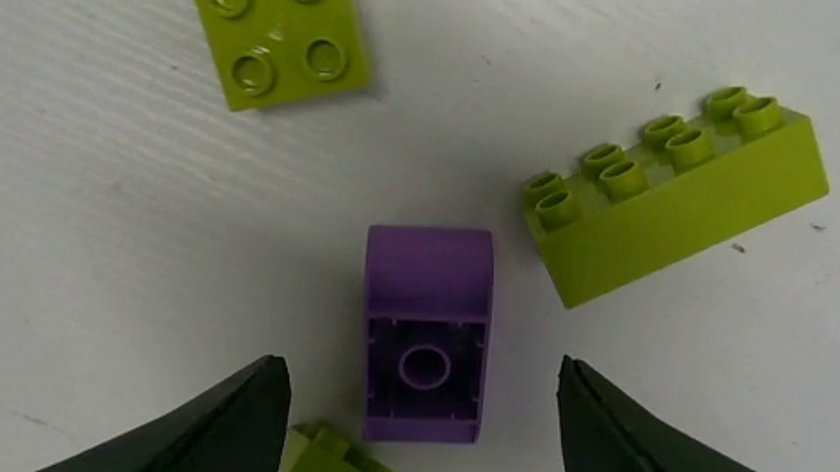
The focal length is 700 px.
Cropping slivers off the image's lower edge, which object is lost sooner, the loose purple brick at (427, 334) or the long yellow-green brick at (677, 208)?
The loose purple brick.
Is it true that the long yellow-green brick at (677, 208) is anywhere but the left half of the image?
Yes.
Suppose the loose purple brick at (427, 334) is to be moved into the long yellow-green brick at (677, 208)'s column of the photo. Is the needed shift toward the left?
No.
